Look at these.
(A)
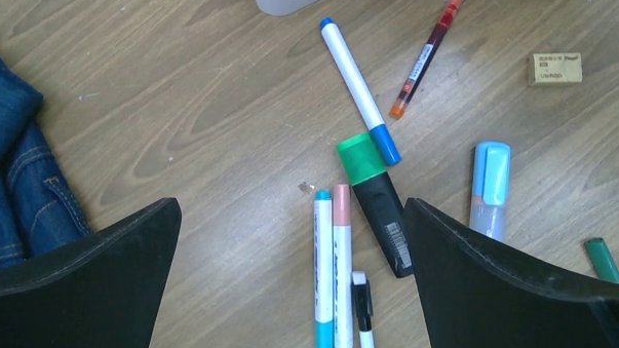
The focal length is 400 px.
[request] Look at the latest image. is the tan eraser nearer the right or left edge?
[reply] right
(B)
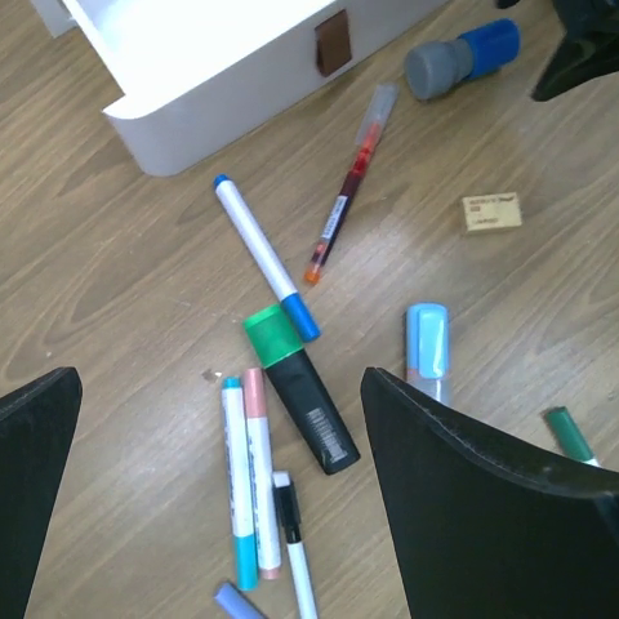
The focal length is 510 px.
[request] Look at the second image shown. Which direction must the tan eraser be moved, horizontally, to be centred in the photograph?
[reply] left
